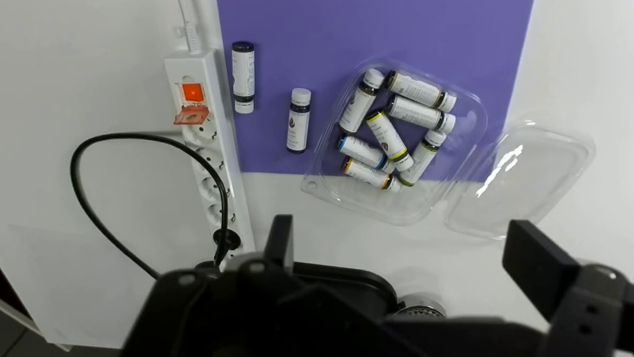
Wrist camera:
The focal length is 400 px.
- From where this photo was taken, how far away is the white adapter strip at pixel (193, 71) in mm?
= 434
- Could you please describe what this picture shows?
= A gripper is held above a white table with small labelled bottles, some in a clear plastic container and two lying on a purple sheet, beside a white power strip with a black cable.
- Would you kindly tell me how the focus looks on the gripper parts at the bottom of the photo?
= Dark and somewhat blurry.
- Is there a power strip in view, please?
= Yes, there is.
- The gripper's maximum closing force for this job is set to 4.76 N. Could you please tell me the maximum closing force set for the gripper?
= 4.76 N
